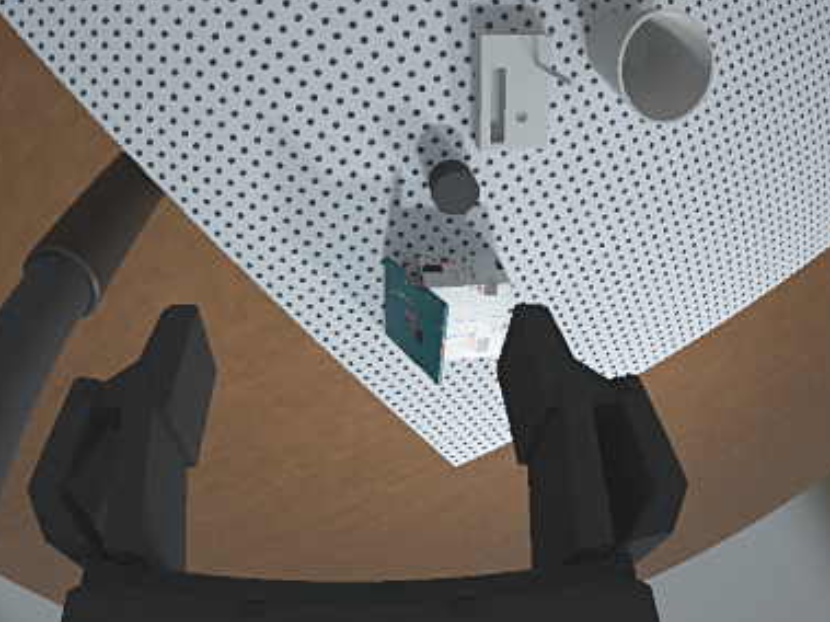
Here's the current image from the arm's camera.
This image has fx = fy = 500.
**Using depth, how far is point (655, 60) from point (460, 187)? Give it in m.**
~0.204 m

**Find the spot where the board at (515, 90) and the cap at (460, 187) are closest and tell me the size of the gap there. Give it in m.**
~0.018 m

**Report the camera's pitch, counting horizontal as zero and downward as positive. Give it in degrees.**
~50°

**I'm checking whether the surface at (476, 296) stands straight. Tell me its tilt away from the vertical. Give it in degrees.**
~88°

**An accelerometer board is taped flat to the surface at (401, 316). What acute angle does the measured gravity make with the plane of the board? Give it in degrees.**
~29°

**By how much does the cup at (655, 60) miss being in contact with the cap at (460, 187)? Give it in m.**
~0.132 m

